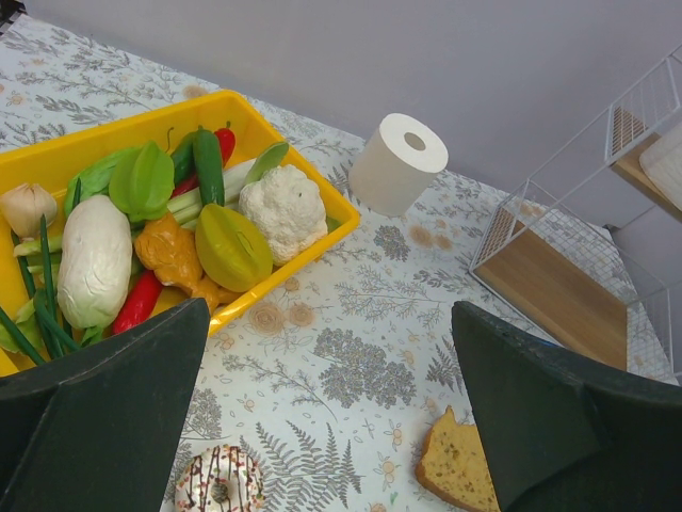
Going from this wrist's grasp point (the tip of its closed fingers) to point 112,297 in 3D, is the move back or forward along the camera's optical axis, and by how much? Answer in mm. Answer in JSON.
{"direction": "forward", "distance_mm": 194}

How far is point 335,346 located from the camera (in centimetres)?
47.1

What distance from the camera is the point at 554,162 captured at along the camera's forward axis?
778 millimetres

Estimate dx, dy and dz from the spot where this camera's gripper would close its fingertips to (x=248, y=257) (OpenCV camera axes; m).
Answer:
(-0.076, -0.020, 0.237)

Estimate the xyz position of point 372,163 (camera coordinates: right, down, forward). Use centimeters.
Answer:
(5.5, -13.2, 57.3)

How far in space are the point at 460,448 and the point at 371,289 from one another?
0.207 m

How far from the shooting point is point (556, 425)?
8.1 cm

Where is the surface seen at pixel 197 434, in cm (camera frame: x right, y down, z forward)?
(-11.9, 15.4, 36.7)

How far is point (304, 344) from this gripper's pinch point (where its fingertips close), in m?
0.318

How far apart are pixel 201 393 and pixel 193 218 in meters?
0.181

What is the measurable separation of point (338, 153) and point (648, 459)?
630 millimetres

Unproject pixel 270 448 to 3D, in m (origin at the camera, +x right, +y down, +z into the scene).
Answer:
(-0.058, 0.175, 0.386)

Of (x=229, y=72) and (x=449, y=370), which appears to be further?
(x=229, y=72)

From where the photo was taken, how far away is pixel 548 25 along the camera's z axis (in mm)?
578

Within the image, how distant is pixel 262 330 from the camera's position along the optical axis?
1.463 ft

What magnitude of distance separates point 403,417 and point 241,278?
23.5 cm

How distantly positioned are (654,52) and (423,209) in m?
0.409

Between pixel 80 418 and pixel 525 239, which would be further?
pixel 525 239

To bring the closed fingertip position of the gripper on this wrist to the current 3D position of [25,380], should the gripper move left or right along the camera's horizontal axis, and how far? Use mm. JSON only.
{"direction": "left", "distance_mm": 55}

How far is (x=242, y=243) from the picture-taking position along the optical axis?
1.265 feet

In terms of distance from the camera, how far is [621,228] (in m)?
0.914

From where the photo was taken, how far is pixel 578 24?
1.895 feet

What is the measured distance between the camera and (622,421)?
0.206ft

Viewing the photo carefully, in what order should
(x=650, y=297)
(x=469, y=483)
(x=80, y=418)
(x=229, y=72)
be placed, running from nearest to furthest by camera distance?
1. (x=80, y=418)
2. (x=469, y=483)
3. (x=229, y=72)
4. (x=650, y=297)

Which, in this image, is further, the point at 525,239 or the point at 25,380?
the point at 525,239

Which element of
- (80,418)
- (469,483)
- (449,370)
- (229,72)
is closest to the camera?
(80,418)

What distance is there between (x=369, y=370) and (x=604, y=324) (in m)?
0.459
